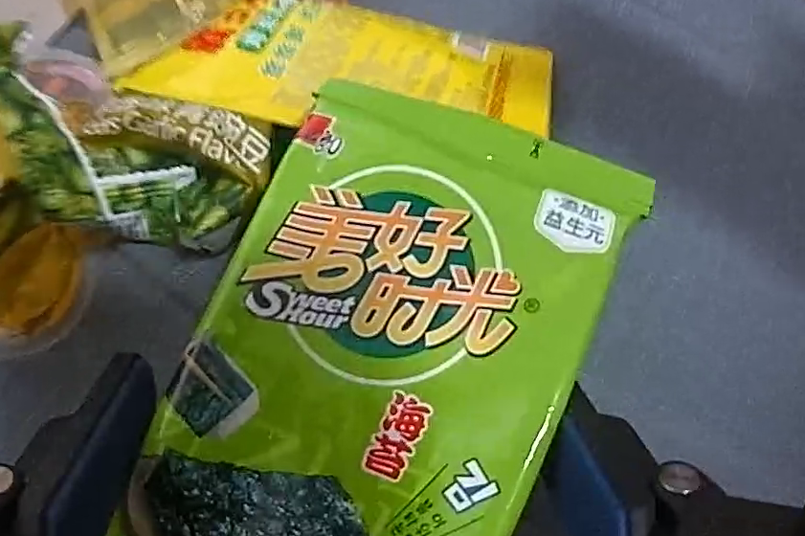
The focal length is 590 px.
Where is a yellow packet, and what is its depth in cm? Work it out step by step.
Position in the image: (265, 60)
Edge pixels: (188, 37), (549, 115)
Apparent size = √((549 - 188)² + (115 - 37)²) = 369 px
Real size ≈ 11.3 cm
Depth = focal length · real size / apparent size = 590 · 11.3 / 369 = 18.1 cm
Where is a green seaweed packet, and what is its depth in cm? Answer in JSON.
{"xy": [350, 433], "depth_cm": 10.6}
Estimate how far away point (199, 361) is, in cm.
11.7
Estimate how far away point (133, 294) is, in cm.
15.3
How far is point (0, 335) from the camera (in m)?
0.14
